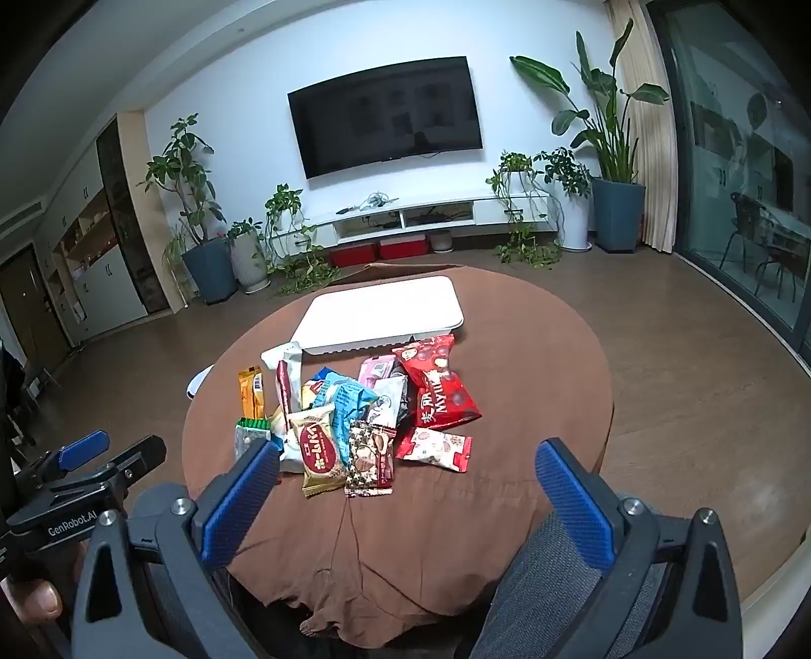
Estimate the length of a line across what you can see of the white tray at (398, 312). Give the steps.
True span ~ 27.1 cm
Opposite edges: (296, 329), (458, 303)
Apparent span = sqrt((458 - 296)**2 + (329 - 303)**2) = 164 px
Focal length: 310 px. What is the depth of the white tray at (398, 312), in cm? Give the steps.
Depth = focal length * true span / apparent span = 310 * 27.1 / 164 = 51.2 cm
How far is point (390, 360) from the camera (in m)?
0.362
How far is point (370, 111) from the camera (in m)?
1.610
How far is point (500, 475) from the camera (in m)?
0.261
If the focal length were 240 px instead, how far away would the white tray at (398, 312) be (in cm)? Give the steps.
Depth = focal length * true span / apparent span = 240 * 27.1 / 164 = 39.7 cm
